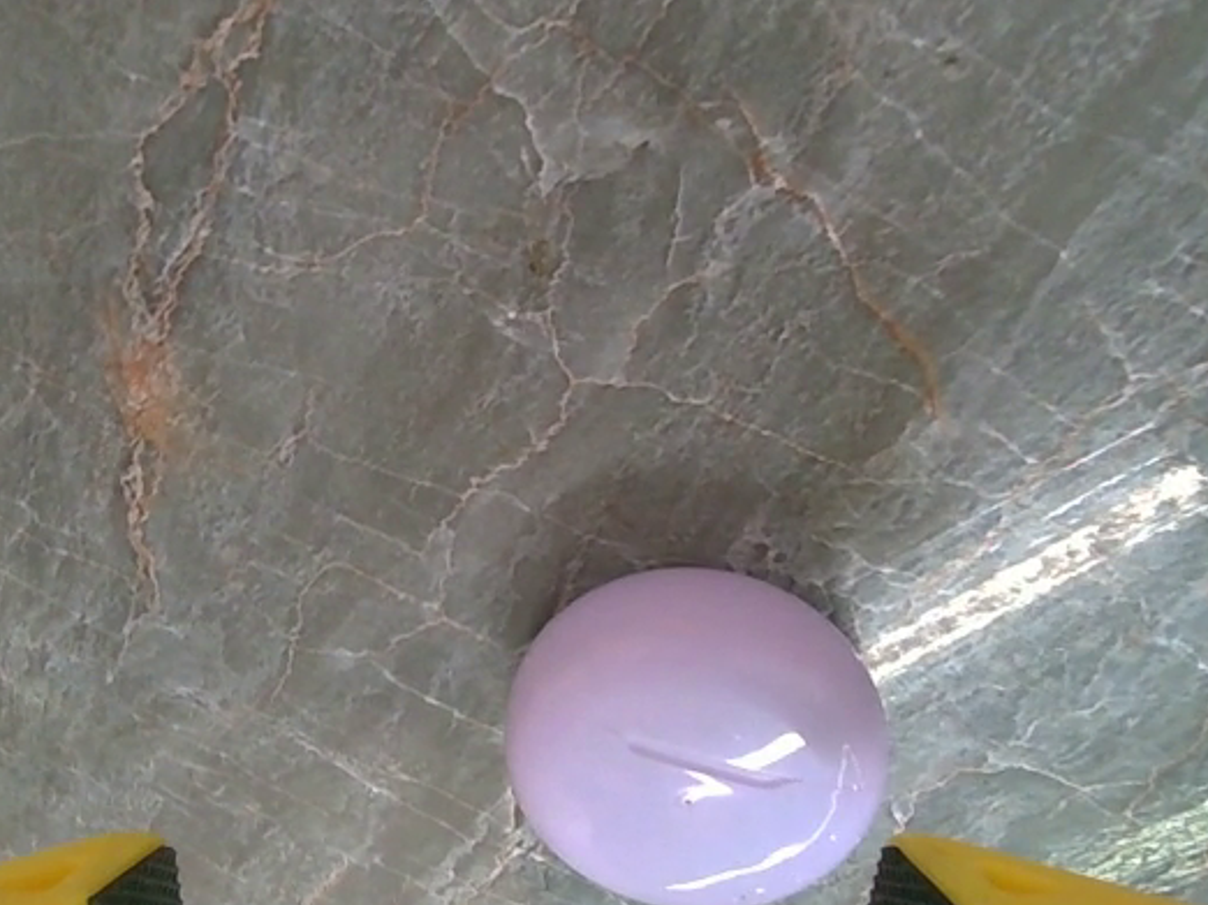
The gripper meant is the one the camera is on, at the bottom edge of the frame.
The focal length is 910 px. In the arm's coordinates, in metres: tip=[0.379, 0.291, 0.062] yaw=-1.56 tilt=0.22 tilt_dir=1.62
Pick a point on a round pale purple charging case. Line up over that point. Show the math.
Round pale purple charging case: at (700, 725)
Spot straight below the gripper: (558, 751)
Offset right in the picture ≈ 0.017 m
Offset up in the picture ≈ 0.006 m
Picture right, in the arm's axes = (cos(yaw), sin(yaw)) = (cos(-1.56), sin(-1.56)) = (0.011, -1.000)
Picture up, in the arm's axes = (-sin(yaw), cos(yaw)) = (1.000, 0.011)
Move = offset right × picture right + offset up × picture up = 0.017 × (0.011, -1.000) + 0.006 × (1.000, 0.011) = (0.006, -0.017) m
Goal = tip + move = (0.379, 0.291) + (0.006, -0.017) = (0.385, 0.274) m
Distance to move = √(0.006² + (-0.017)²) = 0.018 m
Already lined up (within 0.02 m)? 0.018 < 0.02, so yes
